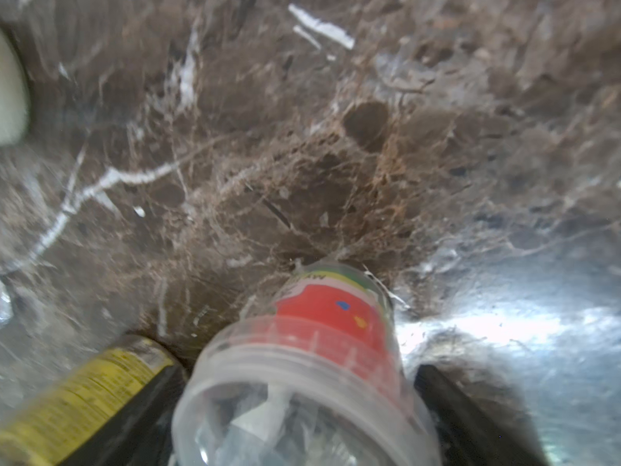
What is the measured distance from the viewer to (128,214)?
0.452 feet

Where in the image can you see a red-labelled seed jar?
(331, 319)

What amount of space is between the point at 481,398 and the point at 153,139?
7.22 inches

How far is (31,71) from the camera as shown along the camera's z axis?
0.128m

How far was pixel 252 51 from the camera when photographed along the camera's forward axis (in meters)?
0.099

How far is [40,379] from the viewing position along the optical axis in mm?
219

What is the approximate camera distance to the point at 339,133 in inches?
3.91

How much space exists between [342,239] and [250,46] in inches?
3.12

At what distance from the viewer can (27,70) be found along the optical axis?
128 mm

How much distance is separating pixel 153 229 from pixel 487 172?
0.152 metres

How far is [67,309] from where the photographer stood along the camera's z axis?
0.178 meters

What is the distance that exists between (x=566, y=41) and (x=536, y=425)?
0.433 ft

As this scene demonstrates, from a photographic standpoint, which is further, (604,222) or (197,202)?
(197,202)

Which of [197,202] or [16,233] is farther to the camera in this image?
[16,233]

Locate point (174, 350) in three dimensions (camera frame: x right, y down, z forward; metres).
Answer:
(-0.086, 0.069, 0.159)

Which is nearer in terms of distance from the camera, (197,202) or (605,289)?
(605,289)

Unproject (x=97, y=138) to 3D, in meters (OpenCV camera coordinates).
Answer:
(-0.110, -0.046, 0.129)

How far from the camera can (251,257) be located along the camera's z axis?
0.125m
